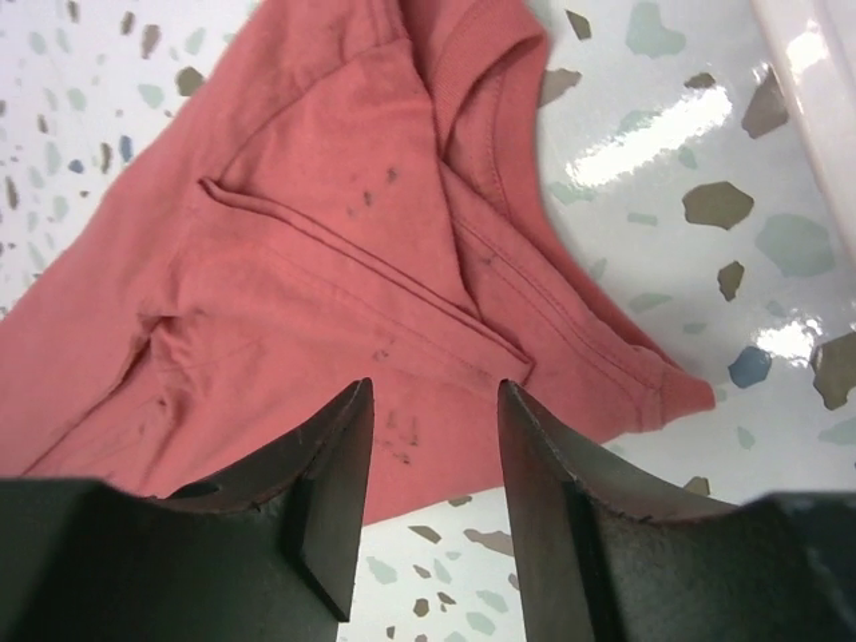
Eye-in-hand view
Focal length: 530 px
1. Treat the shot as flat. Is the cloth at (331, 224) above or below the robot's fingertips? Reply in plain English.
The cloth at (331, 224) appears above the robot's fingertips in the shot.
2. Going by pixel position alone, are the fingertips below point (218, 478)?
No.
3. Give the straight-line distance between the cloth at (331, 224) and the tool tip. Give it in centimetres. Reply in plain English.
From the end effector fingertips to the cloth at (331, 224) it is 12.7 centimetres.
